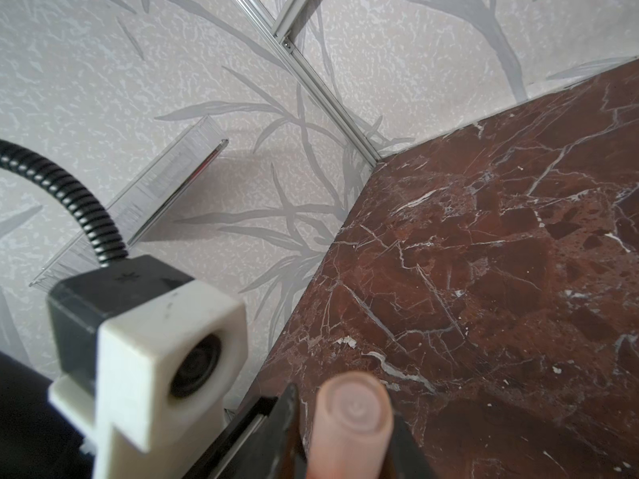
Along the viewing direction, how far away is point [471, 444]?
About 23.9 centimetres.

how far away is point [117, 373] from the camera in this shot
That's 6.5 centimetres.

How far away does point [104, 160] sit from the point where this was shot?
51.7 centimetres.

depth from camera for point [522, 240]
The camera is 31.5 centimetres from point [522, 240].

